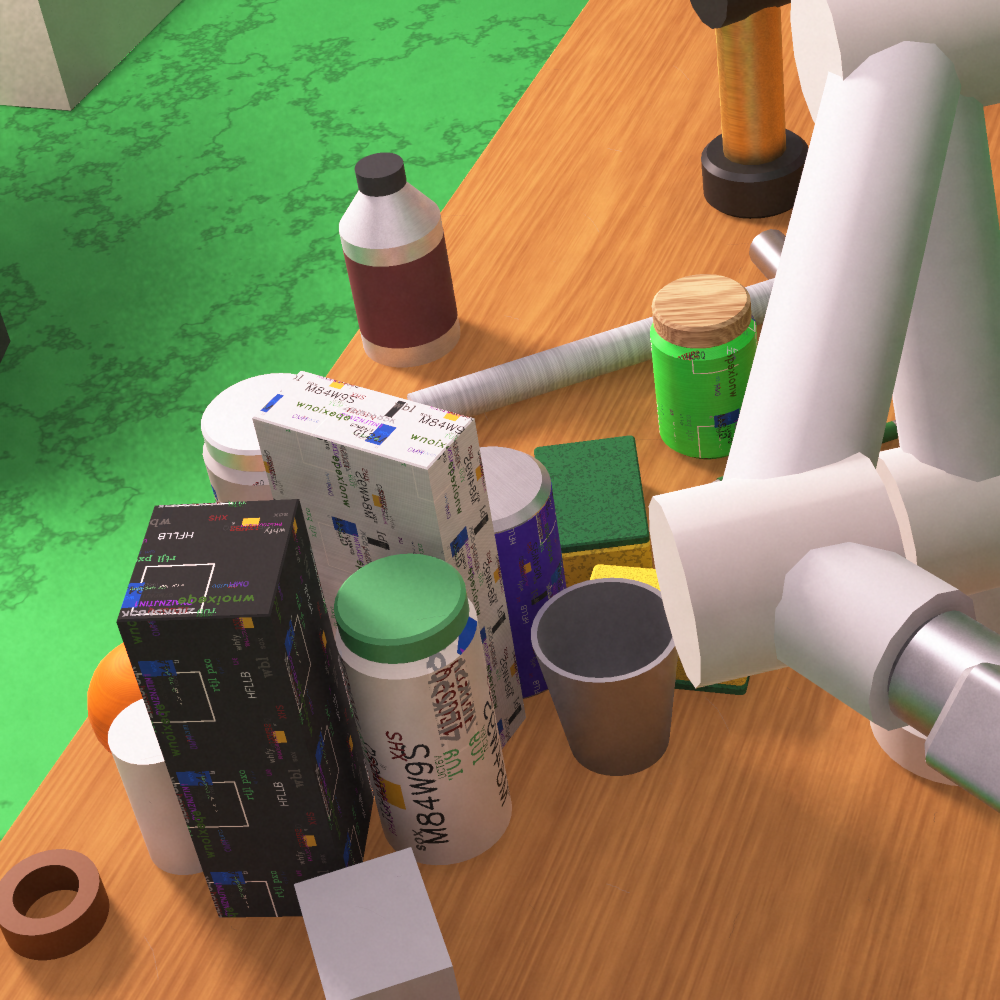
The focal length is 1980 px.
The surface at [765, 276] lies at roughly 127 centimeters from the camera.
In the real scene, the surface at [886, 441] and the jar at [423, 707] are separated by 39 centimeters, point to point.
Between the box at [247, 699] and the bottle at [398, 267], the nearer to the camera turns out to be the box.
